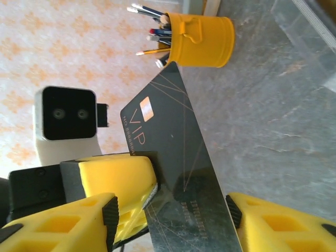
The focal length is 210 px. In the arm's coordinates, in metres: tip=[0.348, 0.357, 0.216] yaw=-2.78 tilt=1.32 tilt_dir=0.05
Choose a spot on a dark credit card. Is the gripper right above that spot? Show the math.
Dark credit card: pixel (168, 147)
Going straight down, the gripper lands at: (172, 201)
Gap right in the image ≈ -0.006 m
Gap up in the image ≈ 0.024 m
Image right, in the arm's axes = (cos(yaw), sin(yaw)) = (cos(-2.78), sin(-2.78)) = (-0.935, -0.354)
Image up, in the arm's axes = (-sin(yaw), cos(yaw)) = (0.354, -0.935)
Move = gap right · image right + gap up · image up = -0.006 · (-0.935, -0.354) + 0.024 · (0.354, -0.935) = (0.014, -0.020) m
Target = tip + move = (0.348, 0.357) + (0.014, -0.020) = (0.362, 0.337) m
Distance to move = √(0.014² + (-0.020)²) = 0.024 m
Lined up (within 0.02 m)? 0.024 ≥ 0.02, so no
